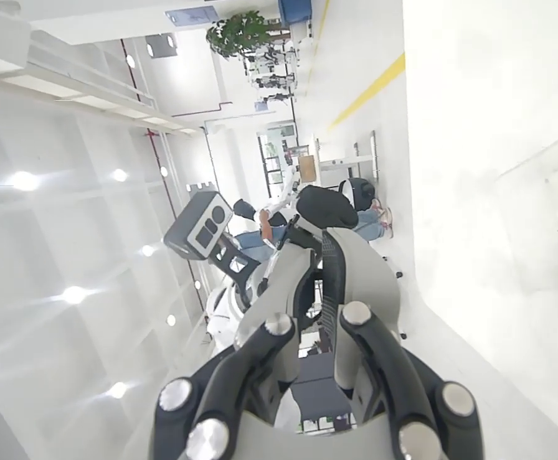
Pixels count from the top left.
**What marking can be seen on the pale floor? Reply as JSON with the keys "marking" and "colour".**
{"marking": "stripe", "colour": "yellow"}

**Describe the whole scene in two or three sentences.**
The view is turned sideways and shows a large, bright indoor space with a white panelled ceiling and a pale floor. A gripper with dark and grey parts fills the lower middle, and people can be seen just beyond it. Further back there are a table, a green plant and more equipment.

**Determine whether the surface at (x=463, y=246) or the surface at (x=22, y=452) is closer to the camera.**
surface at (x=463, y=246)

**Now determine: the surface at (x=45, y=58) or the surface at (x=255, y=68), which is farther from the camera?**
surface at (x=255, y=68)

**Is the distance from the camera to the surface at (x=524, y=2) greater than the distance to the surface at (x=14, y=364)? Answer yes or no.**
no

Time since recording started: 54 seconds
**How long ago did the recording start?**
The recording started 54 seconds ago.

**Could you estimate how far the potted plant near (x=239, y=34) is from the camera (metres)? A rough figure will do.**
5.1

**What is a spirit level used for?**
A spirit level is used to check whether a surface is perfectly horizontal or vertical.

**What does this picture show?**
It shows a sideways view from a gripper's camera of a bright, white indoor workspace with people and equipment in it.

